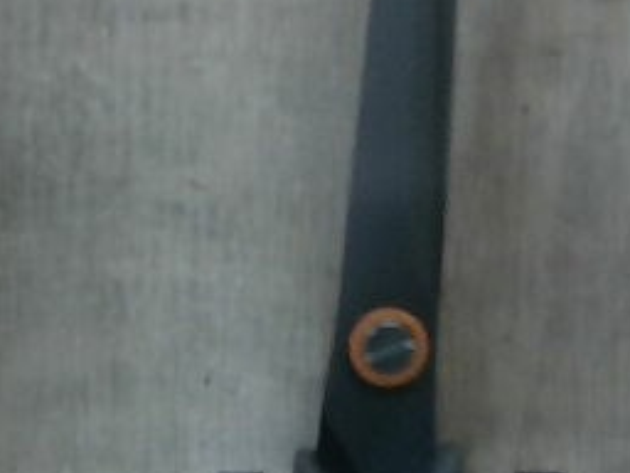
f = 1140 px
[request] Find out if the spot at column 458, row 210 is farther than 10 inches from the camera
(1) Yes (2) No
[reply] 2
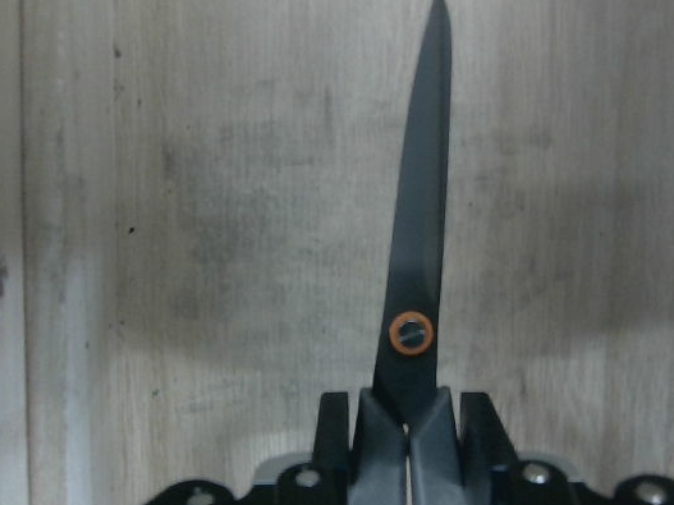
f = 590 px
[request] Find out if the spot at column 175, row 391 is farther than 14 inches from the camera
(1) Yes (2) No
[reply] 2
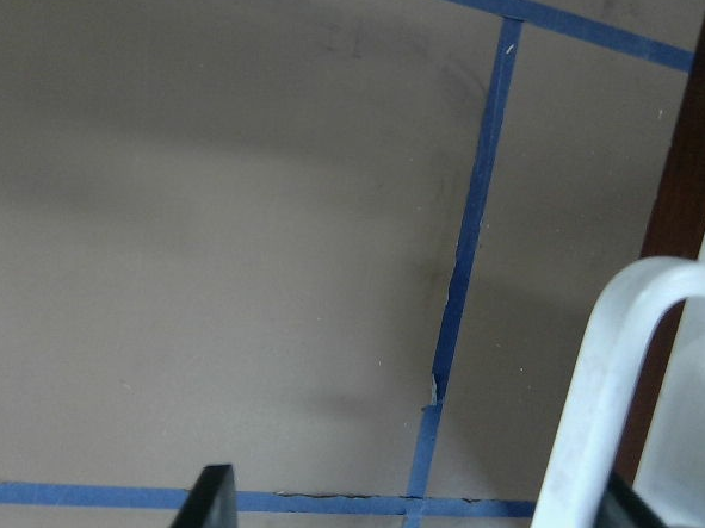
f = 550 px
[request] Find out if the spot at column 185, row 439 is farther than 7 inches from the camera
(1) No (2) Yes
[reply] 2
